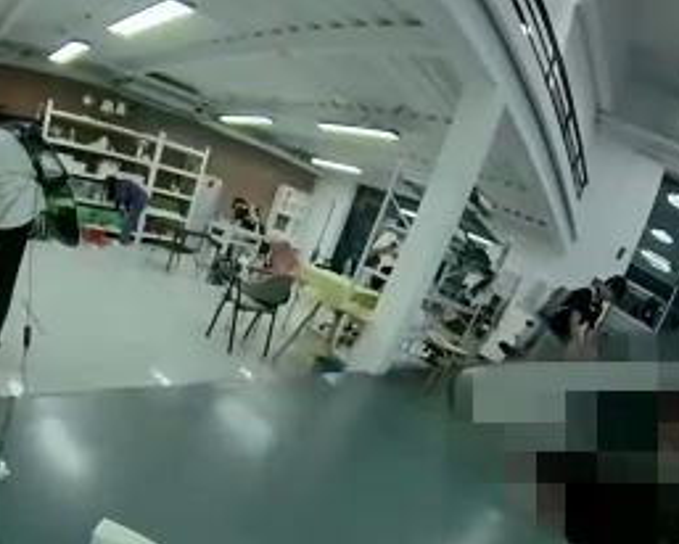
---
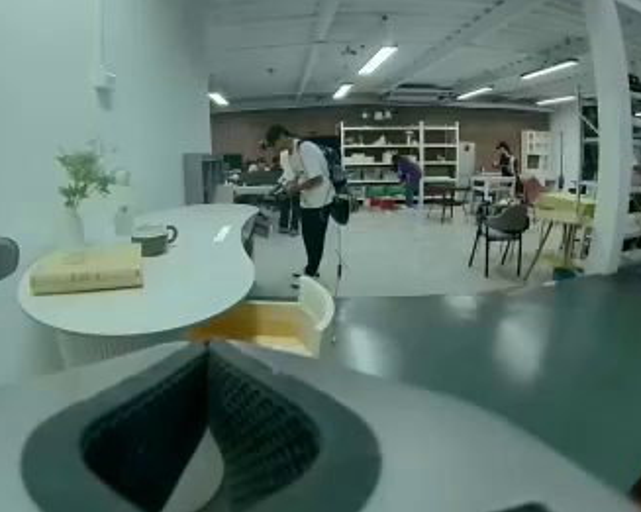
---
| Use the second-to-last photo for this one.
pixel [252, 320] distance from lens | 3.98 meters |
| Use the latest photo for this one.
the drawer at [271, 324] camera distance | 0.78 meters |
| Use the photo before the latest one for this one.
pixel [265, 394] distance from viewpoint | 2.05 meters |
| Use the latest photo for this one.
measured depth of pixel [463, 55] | 4.10 meters |
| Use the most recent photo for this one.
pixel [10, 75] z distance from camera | 0.35 meters |
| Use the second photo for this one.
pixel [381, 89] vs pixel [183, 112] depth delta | 3.32 meters |
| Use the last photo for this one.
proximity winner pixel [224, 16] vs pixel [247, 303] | Pixel [247, 303] |
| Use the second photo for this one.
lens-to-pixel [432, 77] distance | 5.15 meters |
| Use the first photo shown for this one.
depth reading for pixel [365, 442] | 2.05 meters |
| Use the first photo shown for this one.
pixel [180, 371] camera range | 2.49 meters |
